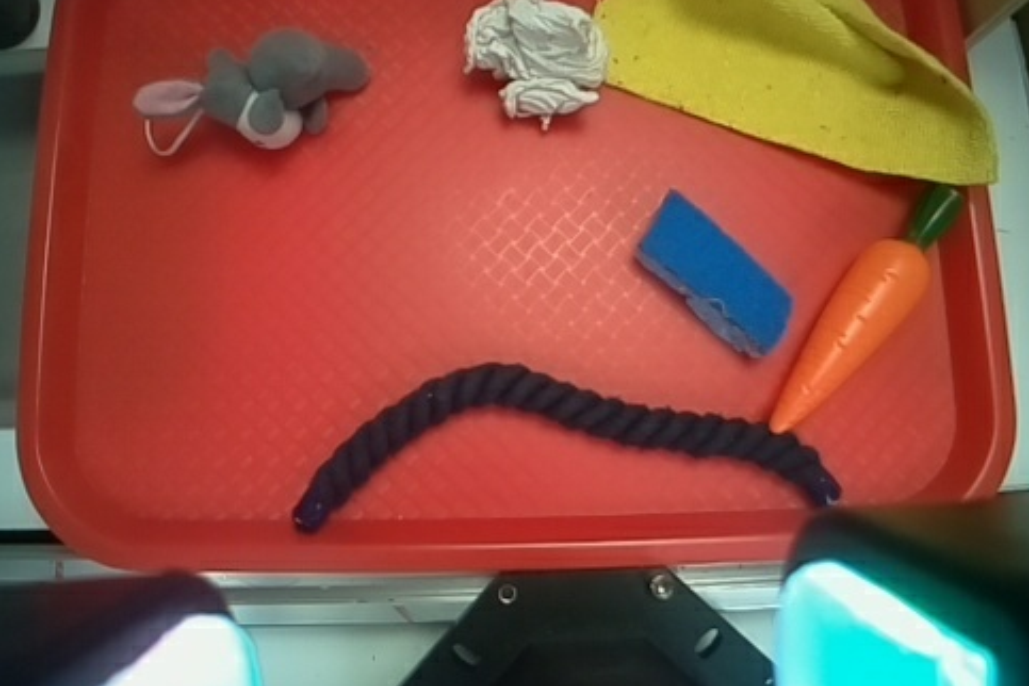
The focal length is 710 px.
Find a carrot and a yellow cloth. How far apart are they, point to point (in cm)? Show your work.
Carrot: at (857, 331), depth ≈ 28.1 cm
Yellow cloth: at (793, 45), depth ≈ 30.5 cm
Gap across the image ≈ 12.7 cm
Depth gap = 30.5 − 28.1 = 2.4 cm
Total distance = √(gap across the image² + depth gap²) = √(12.7² + 2.4²) = 12.9 cm
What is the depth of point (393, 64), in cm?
30.7
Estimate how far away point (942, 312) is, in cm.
29.8
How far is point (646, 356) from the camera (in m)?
0.294
